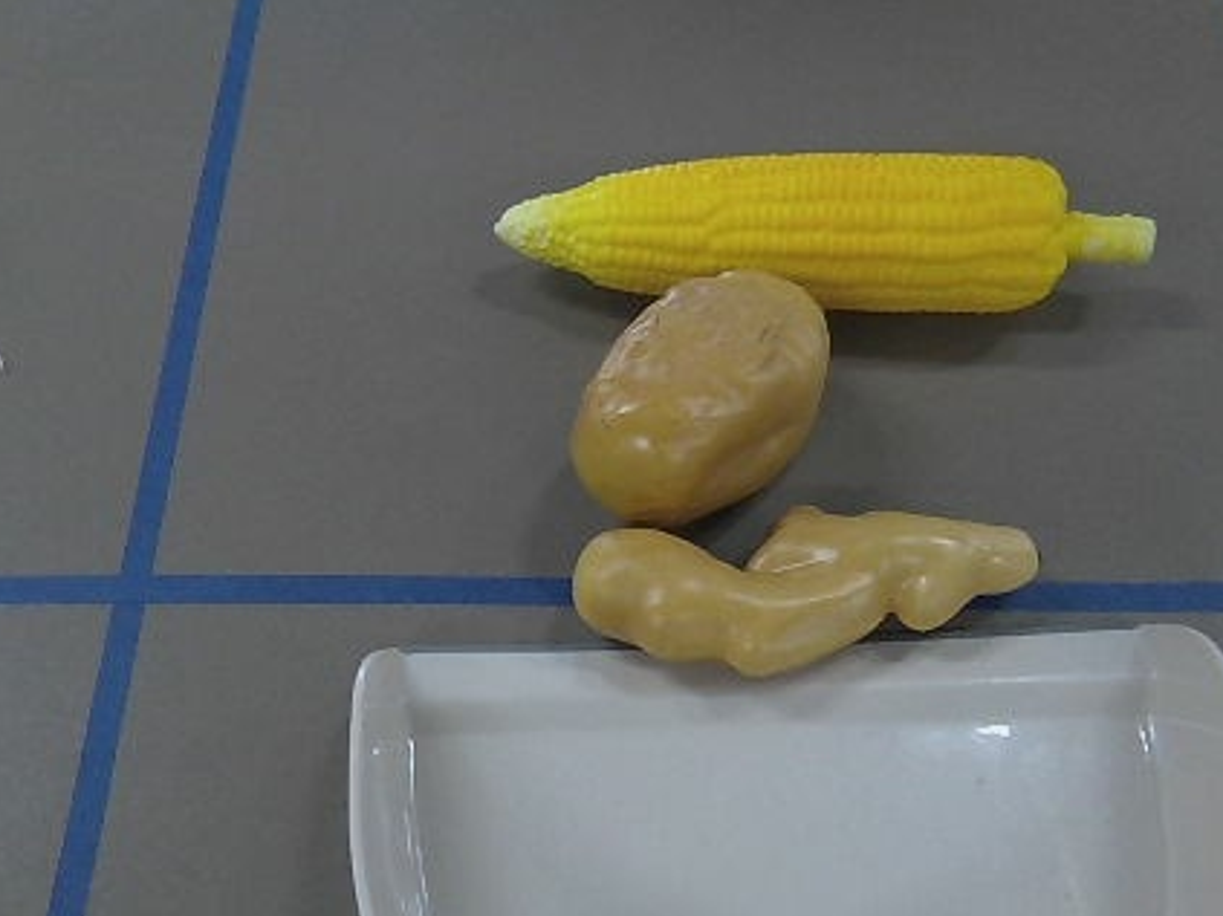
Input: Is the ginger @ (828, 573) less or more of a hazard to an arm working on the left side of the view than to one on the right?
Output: less
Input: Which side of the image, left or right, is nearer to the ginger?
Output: right
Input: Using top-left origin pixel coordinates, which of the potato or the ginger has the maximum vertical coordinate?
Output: the ginger
